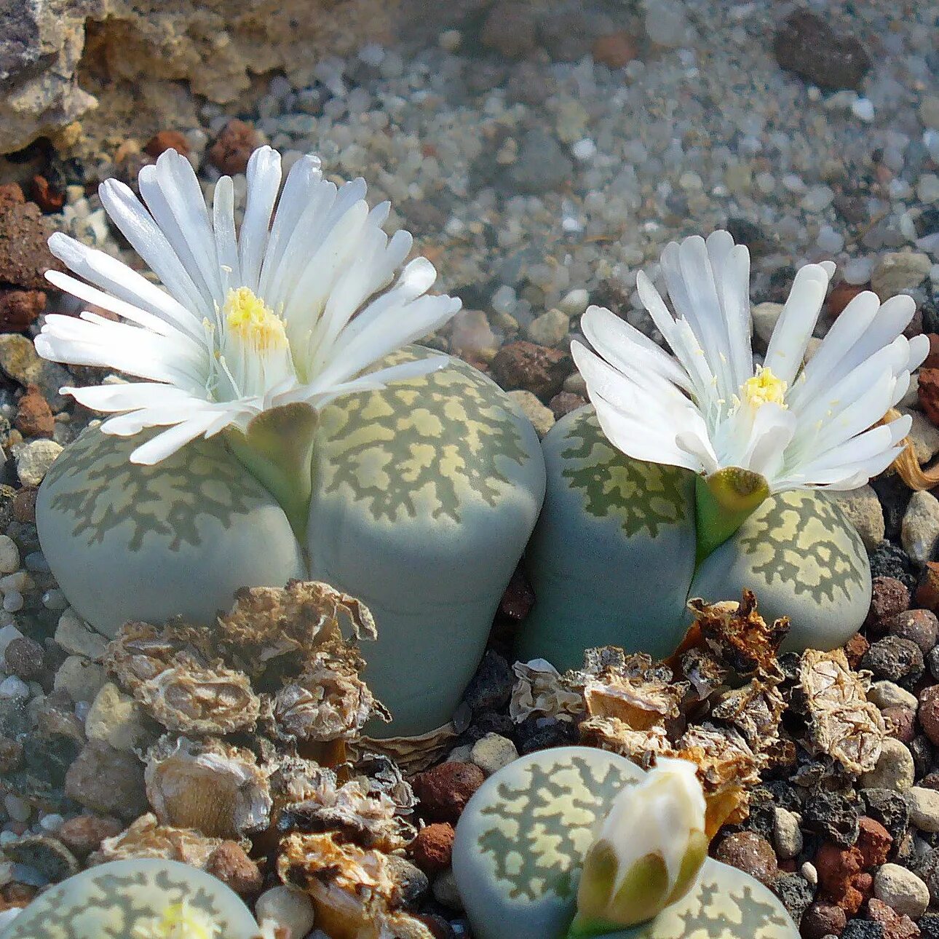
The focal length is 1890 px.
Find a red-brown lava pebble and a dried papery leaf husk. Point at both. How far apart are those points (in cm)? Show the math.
Red-brown lava pebble: pixel (447, 789), depth ≈ 14.0 cm
Dried papery leaf husk: pixel (290, 621), depth ≈ 13.4 cm
Gap across the image ≈ 1.7 cm
Depth gap = 14.0 - 13.4 = 0.6 cm
Straight-line distance = √(gap across the image² + depth gap²) = √(1.7² + 0.6²) = 1.8 cm
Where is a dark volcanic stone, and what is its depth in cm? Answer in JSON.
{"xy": [819, 52], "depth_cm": 20.0}
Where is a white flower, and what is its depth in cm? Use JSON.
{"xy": [239, 300], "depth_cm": 13.7}
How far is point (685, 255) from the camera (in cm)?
14.8
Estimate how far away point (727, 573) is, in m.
0.14
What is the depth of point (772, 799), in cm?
14.3
